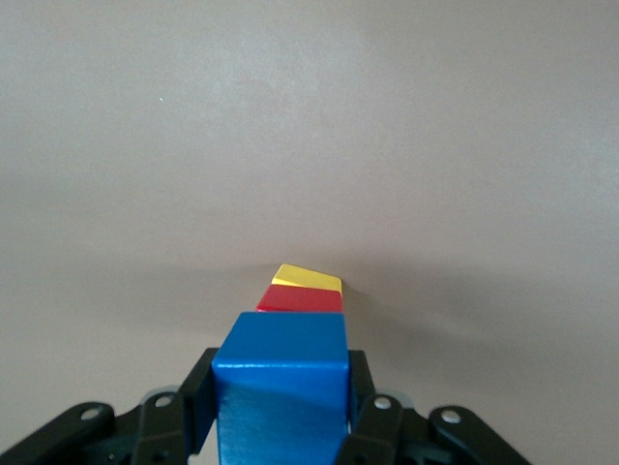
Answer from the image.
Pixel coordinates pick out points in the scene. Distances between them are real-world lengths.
The distance of the spot at [317, 280] from the spot at [133, 150] is about 179 millimeters.
The estimated depth of the spot at [250, 411] from the camera is 135 millimeters.
The real-world distance between the spot at [442, 437] and the spot at [371, 165] is approximately 215 millimeters.
